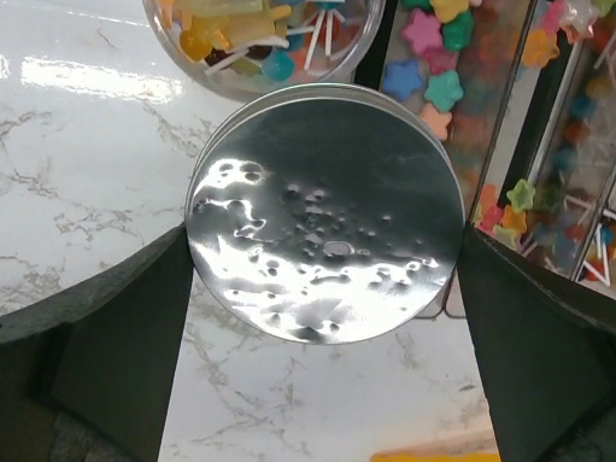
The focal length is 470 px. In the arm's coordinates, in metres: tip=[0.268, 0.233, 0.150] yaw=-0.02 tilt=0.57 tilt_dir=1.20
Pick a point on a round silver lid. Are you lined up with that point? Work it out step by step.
Round silver lid: at (323, 187)
Spot straight below the gripper: (326, 242)
Gap right in the image ≈ -0.003 m
Gap up in the image ≈ 0.023 m
Image right, in the arm's axes = (cos(yaw), sin(yaw)) = (cos(-0.02), sin(-0.02)) = (1.000, -0.020)
Image up, in the arm's axes = (-sin(yaw), cos(yaw)) = (0.020, 1.000)
Move = gap right × image right + gap up × image up = -0.003 × (1.000, -0.020) + 0.023 × (0.020, 1.000) = (-0.003, 0.023) m
New position = tip + move = (0.268, 0.233) + (-0.003, 0.023) = (0.265, 0.256) m
Length of the move = √((-0.003)² + 0.023²) = 0.023 m
Lined up (within 0.02 m)? 0.023 ≥ 0.02, so no
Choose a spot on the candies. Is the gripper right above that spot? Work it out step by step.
Candies: at (438, 0)
Spot straight below the gripper: (326, 242)
Gap right in the image ≈ 0.082 m
Gap up in the image ≈ 0.075 m
Image right, in the arm's axes = (cos(yaw), sin(yaw)) = (cos(-0.02), sin(-0.02)) = (1.000, -0.020)
Image up, in the arm's axes = (-sin(yaw), cos(yaw)) = (0.020, 1.000)
Move = gap right × image right + gap up × image up = 0.082 × (1.000, -0.020) + 0.075 × (0.020, 1.000) = (0.084, 0.073) m
New position = tip + move = (0.268, 0.233) + (0.084, 0.073) = (0.352, 0.306) m
Length of the move = √(0.084² + 0.073²) = 0.111 m
Lined up (within 0.02 m)? 0.111 ≥ 0.02, so no
